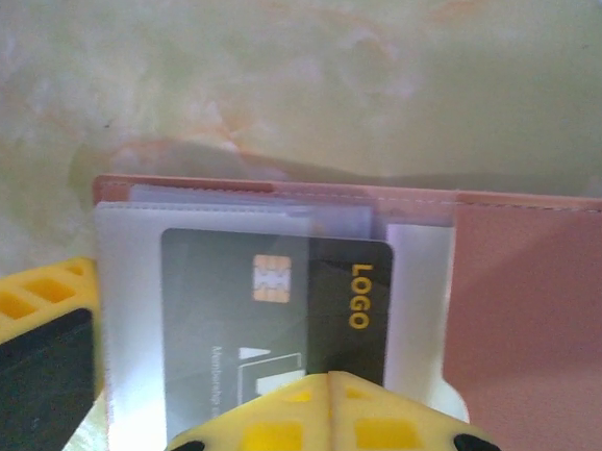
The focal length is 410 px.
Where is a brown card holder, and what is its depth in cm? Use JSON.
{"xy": [552, 326], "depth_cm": 8.6}
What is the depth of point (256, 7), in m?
0.104
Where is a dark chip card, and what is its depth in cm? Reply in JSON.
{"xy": [267, 297], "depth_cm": 9.8}
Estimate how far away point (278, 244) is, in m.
0.096
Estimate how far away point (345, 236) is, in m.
0.094
